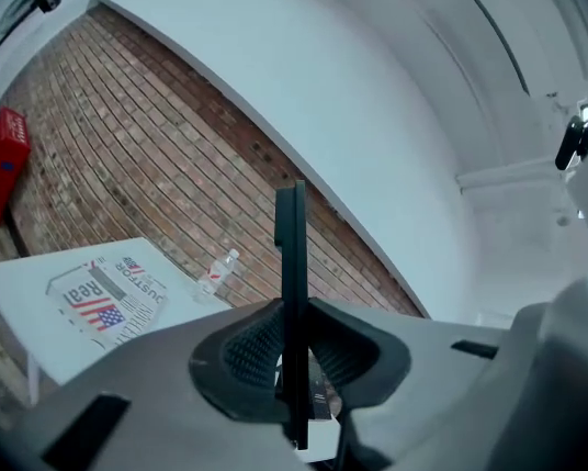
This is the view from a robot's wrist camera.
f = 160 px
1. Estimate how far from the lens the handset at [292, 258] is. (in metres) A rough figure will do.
Roughly 0.11m from the viewpoint.
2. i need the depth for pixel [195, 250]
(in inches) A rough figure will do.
The depth is 25in.
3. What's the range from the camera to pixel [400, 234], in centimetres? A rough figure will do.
It's roughly 90cm from the lens.
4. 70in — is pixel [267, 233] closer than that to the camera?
yes
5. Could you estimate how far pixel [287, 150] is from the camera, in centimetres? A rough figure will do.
Depth: 68cm.
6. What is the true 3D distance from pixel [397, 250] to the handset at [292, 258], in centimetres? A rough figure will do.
Roughly 100cm.
